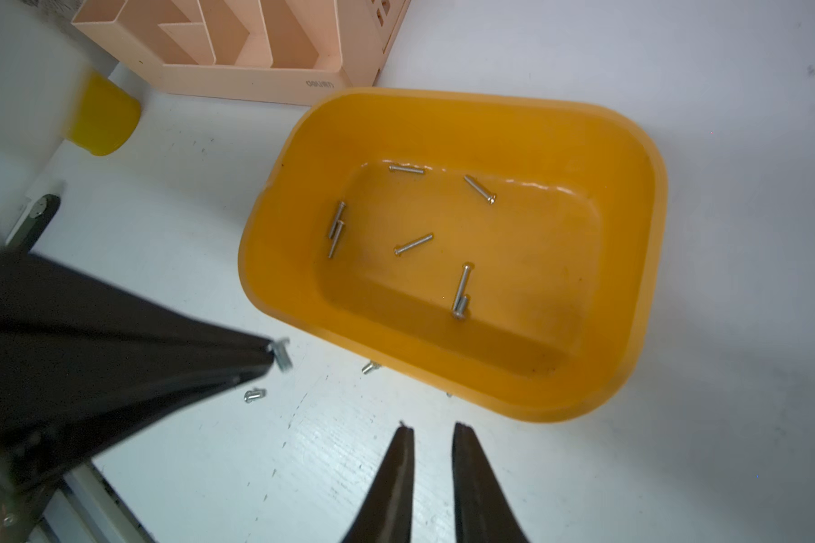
(1) How far does the arm still need to advance before the fingertips are even with the shallow yellow-orange plastic storage box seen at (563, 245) in centimetres?
Solution: Something like 13.8 cm.
(2) Aligning with the shallow yellow-orange plastic storage box. Lateral correction? Vertical correction in centimetres?
Solution: Move 9.5 cm right and 0.6 cm up.
(3) Give the along-axis distance from the fingertip plane to the organizer seen at (285, 51). Report lengths in centimetres.
Solution: 29.1 cm more.
(4) What lateral offset do the fingertips have to make up to be aligned with the organizer seen at (285, 51) in centimetres?
Solution: 14.0 cm left or so.
